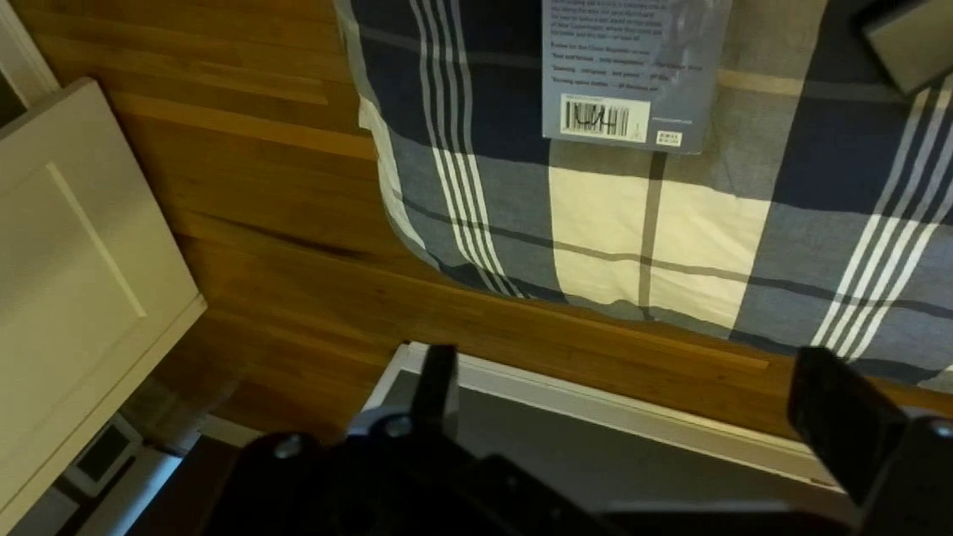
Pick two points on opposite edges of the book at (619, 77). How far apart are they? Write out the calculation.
Real size ≈ 11.1 cm
Edges: (542, 77), (716, 77)
Size in the image = 716 - 542 = 174 px
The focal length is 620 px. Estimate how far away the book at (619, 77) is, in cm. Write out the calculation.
Depth = focal length * real size / size in the image = 620 * 11.1 / 174 = 39.6 cm
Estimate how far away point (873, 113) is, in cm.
36.2
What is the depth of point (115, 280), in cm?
184.9
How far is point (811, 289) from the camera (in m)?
0.465
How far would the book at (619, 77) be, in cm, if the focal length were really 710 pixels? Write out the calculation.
Depth = focal length * real size / size in the image = 710 * 11.1 / 174 = 45.3 cm
